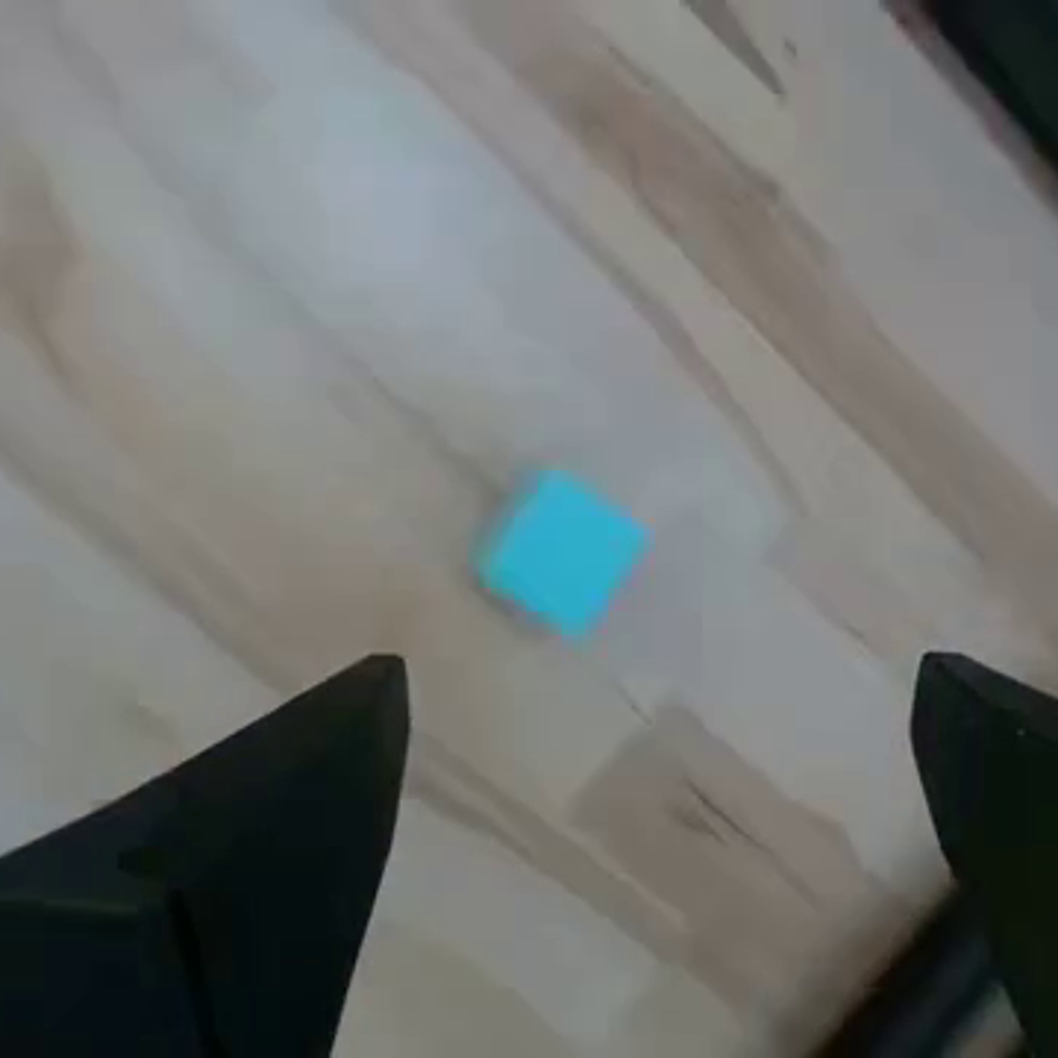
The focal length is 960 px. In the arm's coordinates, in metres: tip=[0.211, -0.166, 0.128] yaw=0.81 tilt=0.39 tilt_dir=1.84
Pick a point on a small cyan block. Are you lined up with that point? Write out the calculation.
Small cyan block: pixel (562, 553)
Where the gripper would land: (520, 601)
Error right in the picture: about 0.009 m
Error up in the picture: about 0.011 m
Picture right, in the arm's axes = (cos(yaw), sin(yaw)) = (cos(0.81), sin(0.81)) = (0.689, 0.724)
Picture up, in the arm's axes = (-sin(yaw), cos(yaw)) = (-0.724, 0.689)
Move = error right * picture right + error up * picture up = 0.009 * (0.689, 0.724) + 0.011 * (-0.724, 0.689) = (-0.002, 0.014) m
Goal = tip + move = (0.211, -0.166) + (-0.002, 0.014) = (0.209, -0.152) m
Length of the move = sqrt((-0.002)^2 + 0.014^2) = 0.014 m
Lined up (within 0.02 m)? 0.014 < 0.02, so yes
